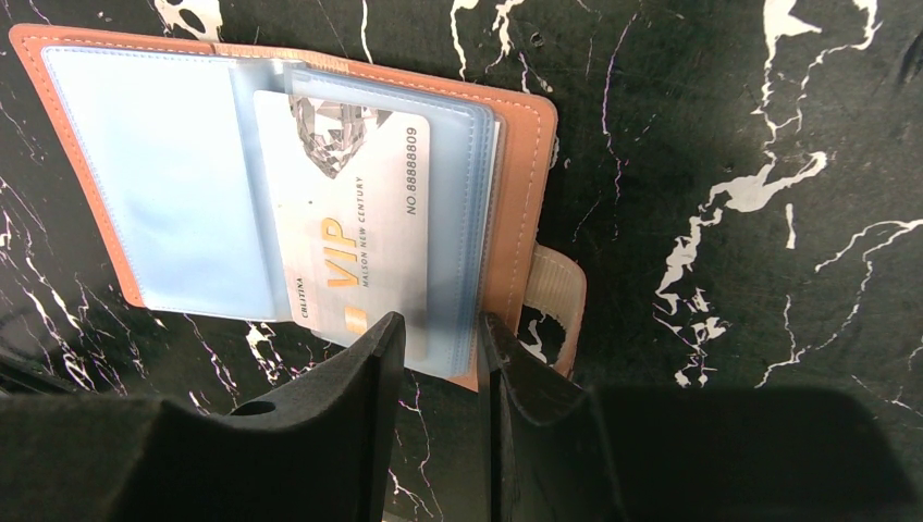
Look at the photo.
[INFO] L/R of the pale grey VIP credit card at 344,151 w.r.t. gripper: Left.
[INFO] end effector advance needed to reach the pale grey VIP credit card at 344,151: 2.6 centimeters.
